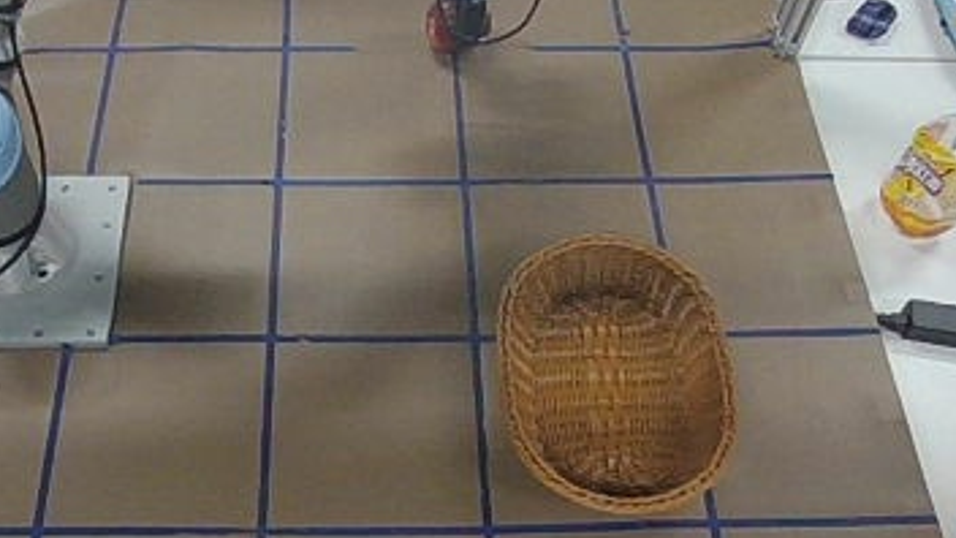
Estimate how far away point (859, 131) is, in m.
1.441
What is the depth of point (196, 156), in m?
1.322
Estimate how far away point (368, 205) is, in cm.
127.8
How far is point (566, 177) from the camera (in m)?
1.300
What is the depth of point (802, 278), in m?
1.217
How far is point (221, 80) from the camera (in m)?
1.392
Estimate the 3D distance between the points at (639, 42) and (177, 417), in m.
0.847
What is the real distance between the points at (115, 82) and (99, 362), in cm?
45.2
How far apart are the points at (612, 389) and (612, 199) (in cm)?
29.1
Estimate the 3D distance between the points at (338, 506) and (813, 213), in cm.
71.3
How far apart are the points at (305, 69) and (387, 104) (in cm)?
13.2
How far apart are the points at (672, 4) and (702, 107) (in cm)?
20.5
